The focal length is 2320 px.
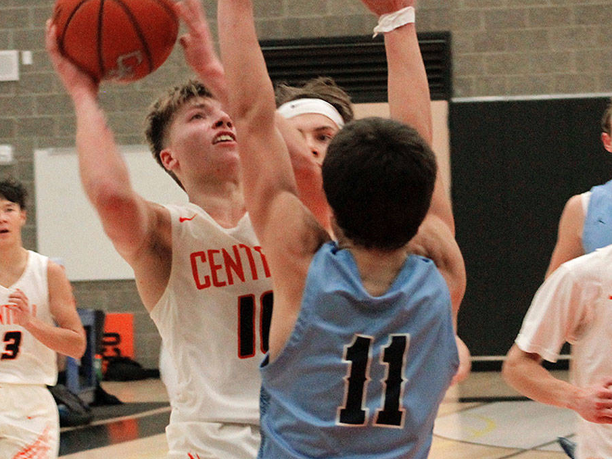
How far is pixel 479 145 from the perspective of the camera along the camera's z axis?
22.9 meters

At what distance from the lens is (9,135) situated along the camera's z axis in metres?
26.9

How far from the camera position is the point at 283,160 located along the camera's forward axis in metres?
4.31

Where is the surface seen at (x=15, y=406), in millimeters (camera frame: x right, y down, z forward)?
(-1261, 770, 10094)

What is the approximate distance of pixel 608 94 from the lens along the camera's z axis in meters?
23.0

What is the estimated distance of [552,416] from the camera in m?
18.8

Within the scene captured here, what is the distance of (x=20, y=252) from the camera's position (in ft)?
36.0

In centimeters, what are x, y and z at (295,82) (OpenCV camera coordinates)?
(-12, -161, 2535)

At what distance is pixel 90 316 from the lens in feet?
71.9

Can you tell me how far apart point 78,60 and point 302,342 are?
1.39m

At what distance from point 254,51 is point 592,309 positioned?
7.44 ft

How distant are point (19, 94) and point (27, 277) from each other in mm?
16370

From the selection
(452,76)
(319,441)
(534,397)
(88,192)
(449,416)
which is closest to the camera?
(319,441)

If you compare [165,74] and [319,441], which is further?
[165,74]

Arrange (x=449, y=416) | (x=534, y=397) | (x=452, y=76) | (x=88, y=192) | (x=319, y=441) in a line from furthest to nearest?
(x=452, y=76) > (x=449, y=416) > (x=534, y=397) > (x=88, y=192) > (x=319, y=441)

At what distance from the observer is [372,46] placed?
25225 millimetres

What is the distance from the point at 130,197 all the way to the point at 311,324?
3.40 feet

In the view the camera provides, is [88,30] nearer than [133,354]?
Yes

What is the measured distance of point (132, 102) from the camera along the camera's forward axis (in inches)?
1034

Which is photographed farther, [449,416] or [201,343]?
[449,416]

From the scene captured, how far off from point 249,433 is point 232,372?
15 centimetres

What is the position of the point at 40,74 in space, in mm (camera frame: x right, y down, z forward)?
(-3064, -1798, 26859)

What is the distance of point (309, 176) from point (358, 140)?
1269 mm
